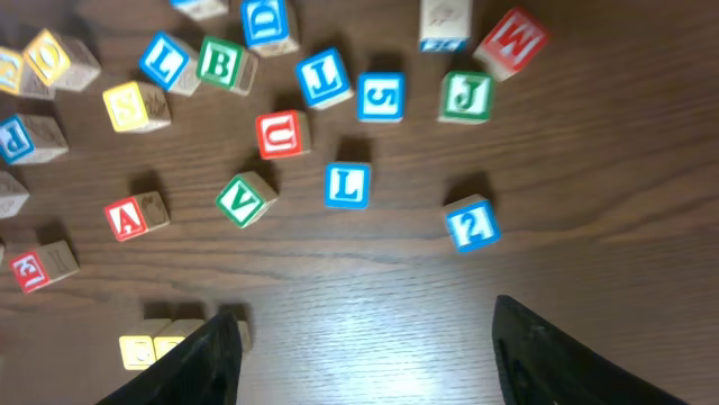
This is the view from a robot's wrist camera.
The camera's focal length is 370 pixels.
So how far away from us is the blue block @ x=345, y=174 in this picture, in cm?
I'd say 25.6 centimetres.

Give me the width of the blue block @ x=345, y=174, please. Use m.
Maybe 0.031 metres.

